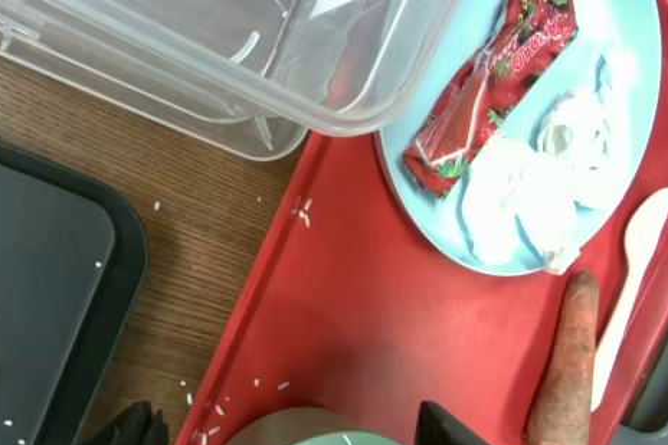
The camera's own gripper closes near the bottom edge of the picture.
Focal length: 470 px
Operator: In the left-right direction, how far is the plate located at x=611, y=26 from the fingers?
Options: left: 17.4cm | right: 17.4cm
Robot: right: 17.4cm
Operator: Gripper tips nearest to the carrot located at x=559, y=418 or the tray located at x=367, y=323?
Options: the tray | the carrot
Robot: the tray
Operator: How much approach distance remains between the fingertips and the plate located at x=611, y=26?
Options: 21.0cm | 36.0cm | 61.8cm
Robot: 21.0cm
Operator: For the plate located at x=611, y=26, give the up-or-down offset from the gripper's boresight in the wrist image.
Options: up: 7.6cm | down: 7.6cm
Robot: up: 7.6cm
